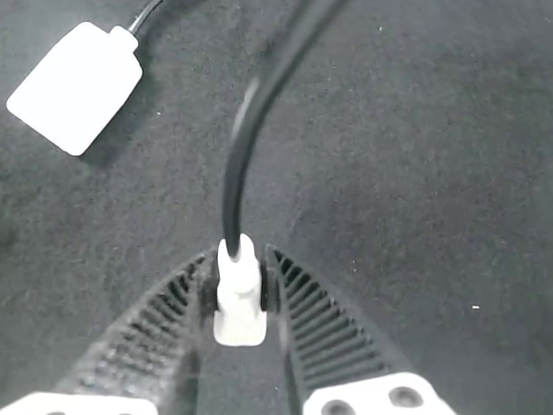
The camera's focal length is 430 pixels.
**Question:** how far away is the small white plug at pixel column 238, row 302 from the camera in this shot
**Answer:** 4.8 inches

**Question:** From this vantage point, how far off is pixel column 429, row 273?
**Answer:** 7.1 inches

**Question:** So how far away from us is pixel column 22, row 69 in this picture?
**Answer:** 7.5 inches

**Question:** In this picture, how far from the camera is pixel column 377, row 268?
**Answer:** 7.1 inches

**Question:** Need depth of pixel column 222, row 16 from the camera.
**Answer:** 7.7 inches

